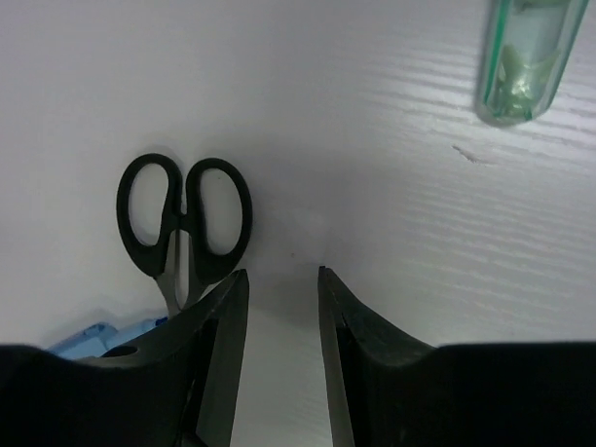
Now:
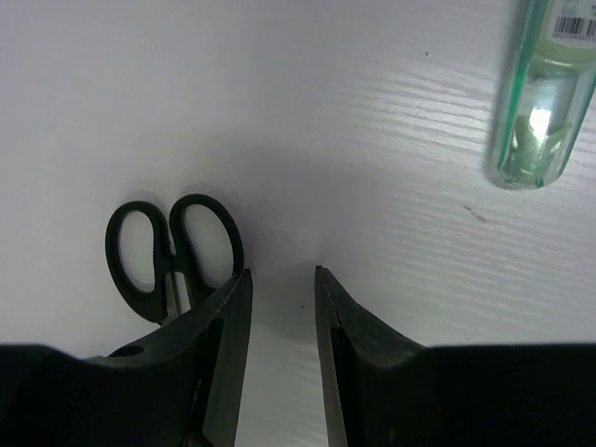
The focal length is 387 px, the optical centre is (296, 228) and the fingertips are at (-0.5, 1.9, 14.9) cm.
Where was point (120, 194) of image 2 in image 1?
[135, 147]
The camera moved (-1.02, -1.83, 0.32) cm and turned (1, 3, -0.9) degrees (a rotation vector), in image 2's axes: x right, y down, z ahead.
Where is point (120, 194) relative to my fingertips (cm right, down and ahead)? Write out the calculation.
Match in image 1: (135, 147)
Lens distortion: small
Without the rotation = (135, 147) rotated by (-1, -3, 0.9) degrees = (113, 149)
Shift in y = 149 - 194 = -45 px
Pixels from centre = 149 - 228 = -79 px
Depth = (focal length * move down - pixels from centre * move ahead) / shift = (387 * (-1.83) - (-79) * 0.32) / (-45) = (-708.21 - (-25.28)) / (-45) = -682.93 / (-45) = 15.2 cm
Right of the camera = (x - centre x) * depth / focal length = (120 - 296) * 15.2 / 387 = -6.9 cm
Down from the camera = (y - centre y) * depth / focal length = (194 - 228) * 15.2 / 387 = -1.3 cm
From the fingertips = (right, down, depth) - fingertips = (-6.9, -1.3, 15.2) - (-0.5, 1.9, 14.9) = (-6.4, -3.2, 0.3) cm
If I closed now, would that point be between the fingertips? no
